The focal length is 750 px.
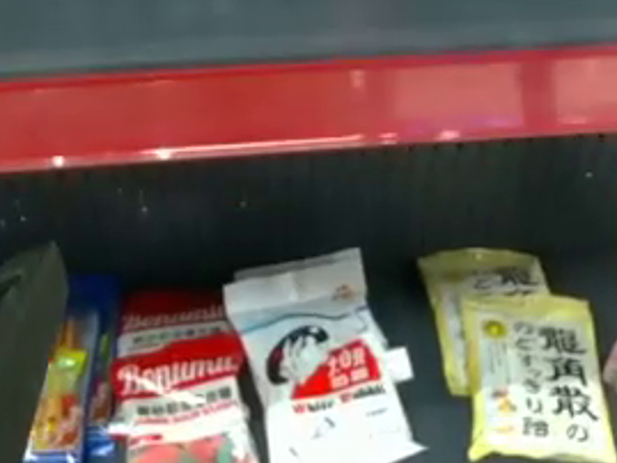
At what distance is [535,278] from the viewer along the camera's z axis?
2.663 ft

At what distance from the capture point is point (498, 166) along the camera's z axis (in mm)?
796

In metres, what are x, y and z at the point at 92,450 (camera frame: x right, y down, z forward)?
(-0.196, 0.198, 0.657)

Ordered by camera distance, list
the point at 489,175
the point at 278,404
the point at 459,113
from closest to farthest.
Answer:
1. the point at 459,113
2. the point at 278,404
3. the point at 489,175

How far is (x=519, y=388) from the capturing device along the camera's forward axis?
2.256 ft

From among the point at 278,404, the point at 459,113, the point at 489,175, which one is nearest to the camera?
the point at 459,113

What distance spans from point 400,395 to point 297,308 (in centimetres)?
13.0

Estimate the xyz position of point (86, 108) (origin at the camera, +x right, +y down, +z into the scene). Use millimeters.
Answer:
(-103, -55, 349)

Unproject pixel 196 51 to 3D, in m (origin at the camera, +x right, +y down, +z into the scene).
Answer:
(-0.053, -0.082, 0.355)

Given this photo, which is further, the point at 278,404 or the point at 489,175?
the point at 489,175

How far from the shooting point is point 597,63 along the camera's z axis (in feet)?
1.19

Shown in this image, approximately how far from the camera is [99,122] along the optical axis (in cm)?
35.2

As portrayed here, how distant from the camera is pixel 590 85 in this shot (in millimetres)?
367

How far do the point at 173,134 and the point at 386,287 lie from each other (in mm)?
499

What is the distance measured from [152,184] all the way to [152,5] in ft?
1.21

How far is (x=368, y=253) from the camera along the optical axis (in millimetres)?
840

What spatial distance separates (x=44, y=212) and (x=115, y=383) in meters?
0.20

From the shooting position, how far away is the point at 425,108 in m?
0.36

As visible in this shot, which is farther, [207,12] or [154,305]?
[154,305]

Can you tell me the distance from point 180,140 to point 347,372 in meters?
0.38

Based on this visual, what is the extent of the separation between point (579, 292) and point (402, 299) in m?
0.20

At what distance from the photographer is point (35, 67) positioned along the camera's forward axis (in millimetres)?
346
